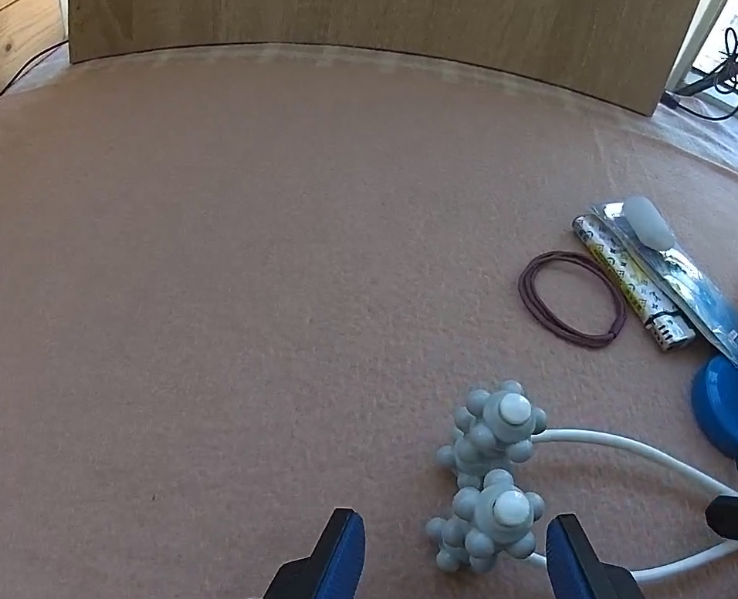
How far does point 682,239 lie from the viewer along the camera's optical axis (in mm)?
241

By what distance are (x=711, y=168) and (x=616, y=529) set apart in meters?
0.330

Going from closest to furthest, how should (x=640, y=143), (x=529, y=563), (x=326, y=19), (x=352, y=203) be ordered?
(x=529, y=563), (x=352, y=203), (x=640, y=143), (x=326, y=19)

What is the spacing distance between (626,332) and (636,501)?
7.9 centimetres

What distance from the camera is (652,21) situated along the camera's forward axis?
0.969 ft

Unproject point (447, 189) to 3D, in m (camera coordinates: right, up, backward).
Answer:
(0.039, 0.058, -0.240)

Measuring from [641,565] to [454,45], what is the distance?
378 millimetres

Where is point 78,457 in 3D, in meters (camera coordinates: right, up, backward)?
(-0.108, -0.049, -0.142)

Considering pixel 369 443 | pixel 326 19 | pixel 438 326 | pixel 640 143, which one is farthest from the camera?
pixel 326 19

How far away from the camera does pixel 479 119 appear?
11.60 inches

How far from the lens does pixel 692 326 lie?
0.187 meters

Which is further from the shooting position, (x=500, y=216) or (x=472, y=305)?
(x=500, y=216)

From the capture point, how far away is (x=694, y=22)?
346 millimetres

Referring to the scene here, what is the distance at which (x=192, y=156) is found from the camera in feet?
0.825

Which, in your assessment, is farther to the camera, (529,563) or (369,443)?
(369,443)

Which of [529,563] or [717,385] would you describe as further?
[717,385]

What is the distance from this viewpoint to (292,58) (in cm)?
34.1

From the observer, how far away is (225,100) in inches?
11.59

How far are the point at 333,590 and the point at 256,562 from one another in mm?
52

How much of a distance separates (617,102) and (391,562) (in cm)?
39.8

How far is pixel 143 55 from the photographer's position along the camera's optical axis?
36.0 cm

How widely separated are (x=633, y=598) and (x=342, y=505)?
93mm

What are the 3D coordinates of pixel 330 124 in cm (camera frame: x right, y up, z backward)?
(-2.6, 10.7, -27.6)
